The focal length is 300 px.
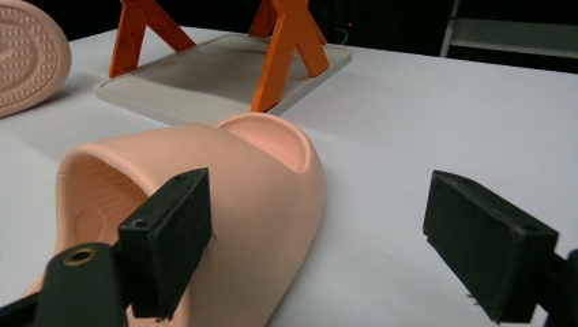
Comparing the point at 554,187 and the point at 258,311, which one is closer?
the point at 258,311

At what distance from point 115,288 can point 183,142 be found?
0.09 meters

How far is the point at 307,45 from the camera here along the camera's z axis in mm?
302

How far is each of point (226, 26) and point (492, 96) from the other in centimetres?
145.2

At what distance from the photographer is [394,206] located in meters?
0.19

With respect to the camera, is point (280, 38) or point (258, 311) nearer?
point (258, 311)

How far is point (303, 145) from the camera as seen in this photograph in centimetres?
18.7

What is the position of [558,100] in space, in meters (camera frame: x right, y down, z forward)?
(0.266, -0.062, 0.291)

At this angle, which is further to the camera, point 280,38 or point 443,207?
point 280,38

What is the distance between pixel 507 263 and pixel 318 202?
4.37 inches

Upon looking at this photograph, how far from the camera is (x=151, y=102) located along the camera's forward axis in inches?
12.59

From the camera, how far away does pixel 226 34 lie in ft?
1.69

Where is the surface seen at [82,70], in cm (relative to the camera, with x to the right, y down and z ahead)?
(-31.2, -14.1, 44.4)

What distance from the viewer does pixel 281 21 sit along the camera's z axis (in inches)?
10.02

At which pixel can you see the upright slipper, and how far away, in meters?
[224, 190], 0.114 meters

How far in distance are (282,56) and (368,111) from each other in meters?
0.10

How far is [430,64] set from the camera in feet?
1.25

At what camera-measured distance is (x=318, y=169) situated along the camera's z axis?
18.1 centimetres
